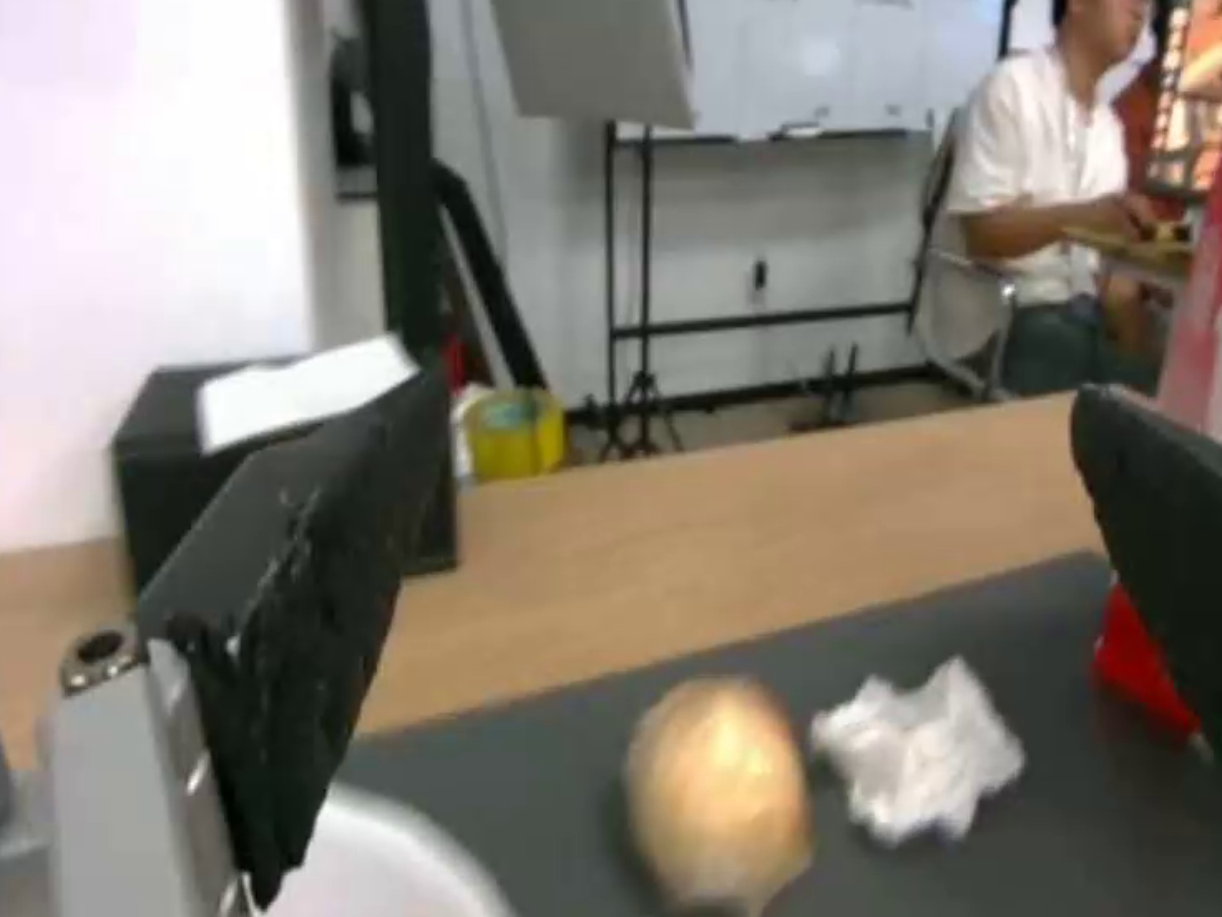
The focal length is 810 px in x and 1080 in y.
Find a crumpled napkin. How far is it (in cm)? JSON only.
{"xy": [915, 746], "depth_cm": 39.3}
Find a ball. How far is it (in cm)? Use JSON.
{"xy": [718, 796], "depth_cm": 33.8}
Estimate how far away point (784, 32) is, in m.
2.868
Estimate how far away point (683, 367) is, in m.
3.107
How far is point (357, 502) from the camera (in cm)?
9.6
